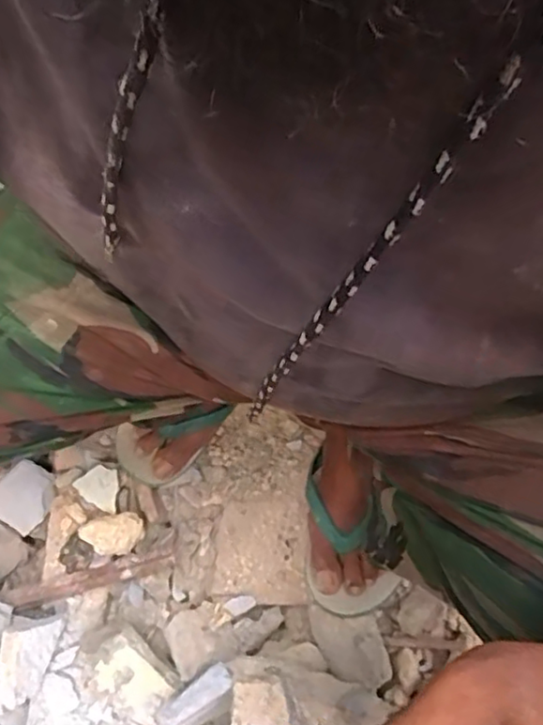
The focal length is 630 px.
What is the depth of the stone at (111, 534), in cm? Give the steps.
Opposite edges: (78, 536), (144, 523)
Real size ~ 7.9 cm
Apparent size = sqrt((144 - 78)**2 + (536 - 523)**2) = 67 px
Depth = focal length * real size / apparent size = 630 * 7.9 / 67 = 74.3 cm
